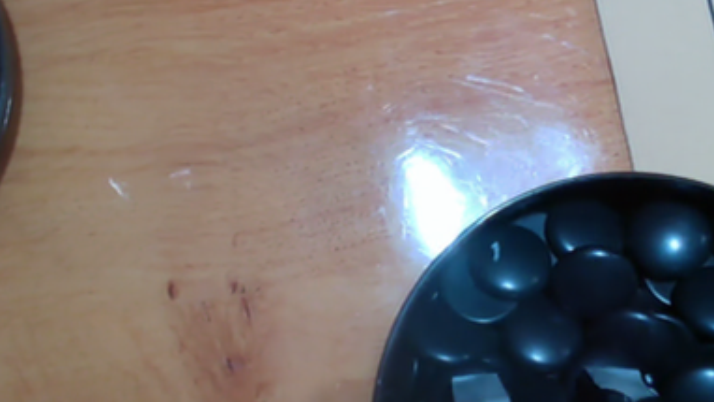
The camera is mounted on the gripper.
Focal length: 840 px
(1) Is the bowl at column 430, row 331 located more distant from the camera compared to the surface at column 400, row 85?
Solution: No
(2) Is it the surface at column 656, row 223 or the surface at column 51, row 305 that's closer to the camera?
Solution: The surface at column 656, row 223
(3) the depth at the surface at column 610, row 391?
Solution: 21 cm
(4) Estimate the distance that separates the bowl at column 430, row 331 and the surface at column 51, row 305.
Solution: 12 cm
(5) what's the real distance the surface at column 612, row 257 to the surface at column 625, row 118
Solution: 6 cm
(6) If I'm looking through this camera, how far away is the surface at column 612, row 257?
Solution: 22 cm
(7) Distance from camera to the surface at column 625, row 118: does it exceed 10 cm?
Solution: Yes
(8) What's the camera's distance to the surface at column 251, row 395?
Solution: 26 cm
